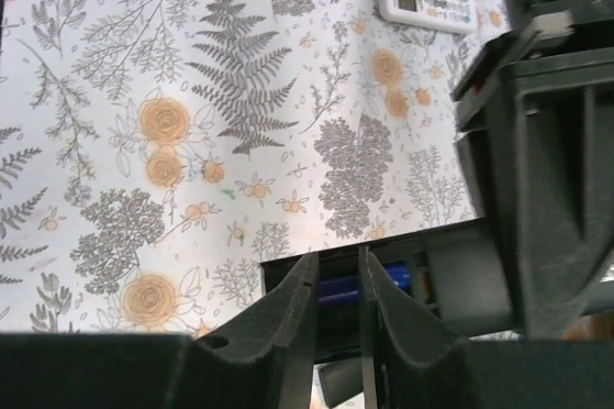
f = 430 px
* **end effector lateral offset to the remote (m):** 0.075 right
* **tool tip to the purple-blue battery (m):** 0.010
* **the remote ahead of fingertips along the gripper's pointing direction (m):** 0.386
